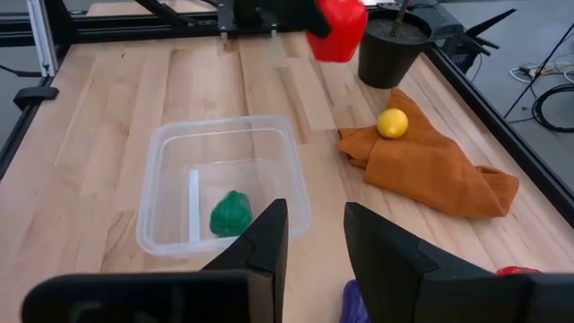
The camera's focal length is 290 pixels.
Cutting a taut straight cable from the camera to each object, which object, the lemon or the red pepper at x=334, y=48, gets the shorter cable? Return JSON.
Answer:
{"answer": "the red pepper"}
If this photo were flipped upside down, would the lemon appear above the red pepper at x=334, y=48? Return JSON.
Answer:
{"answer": "yes"}
